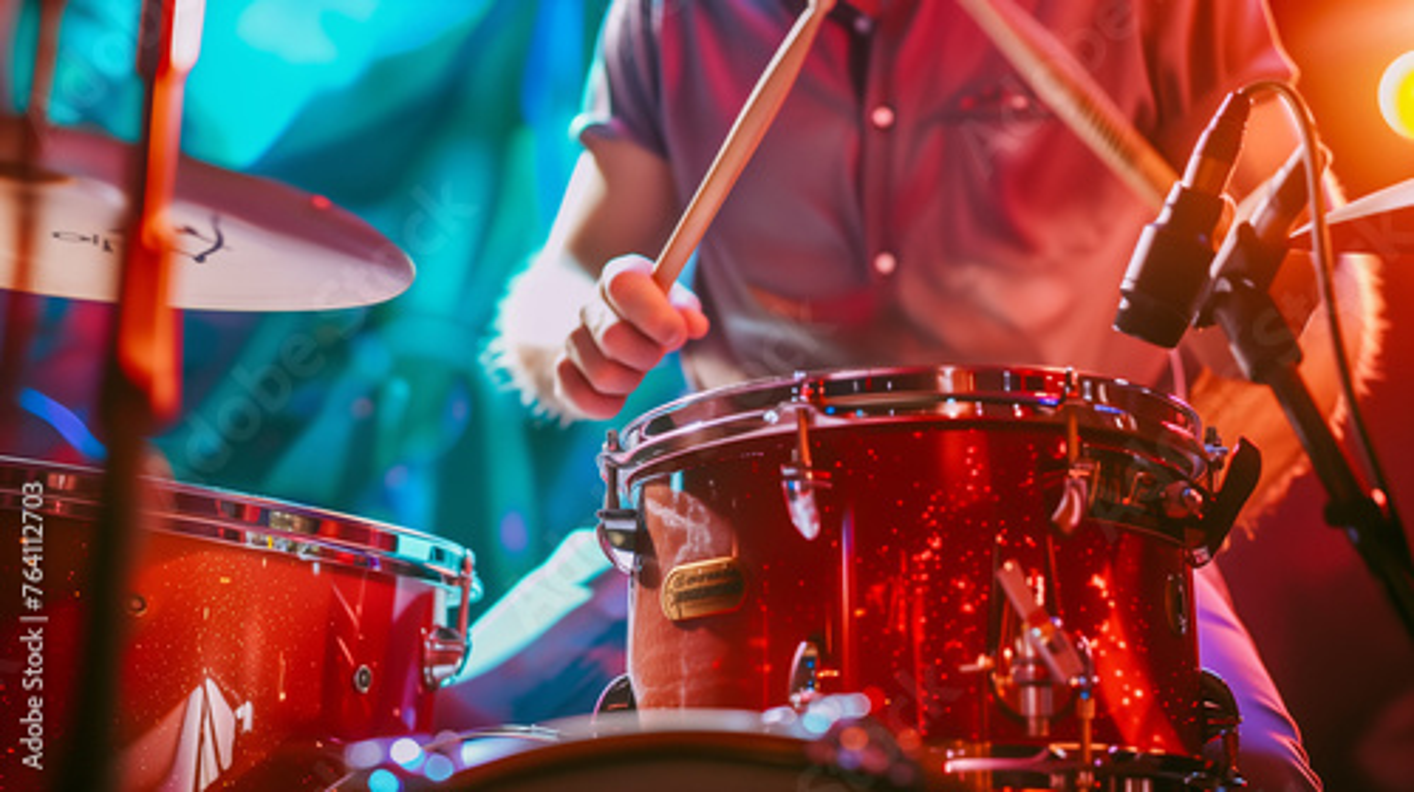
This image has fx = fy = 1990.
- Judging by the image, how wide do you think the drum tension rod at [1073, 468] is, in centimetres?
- Roughly 1.7 centimetres.
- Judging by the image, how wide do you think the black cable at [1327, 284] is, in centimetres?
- Roughly 0.6 centimetres.
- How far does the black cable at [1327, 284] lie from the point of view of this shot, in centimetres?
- Estimated at 98.9 centimetres.
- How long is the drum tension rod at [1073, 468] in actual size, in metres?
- Maybe 0.088 metres.
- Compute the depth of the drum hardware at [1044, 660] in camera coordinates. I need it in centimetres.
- It's about 105.9 centimetres away.
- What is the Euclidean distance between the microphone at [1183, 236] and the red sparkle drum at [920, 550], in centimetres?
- That's roughly 22.6 centimetres.
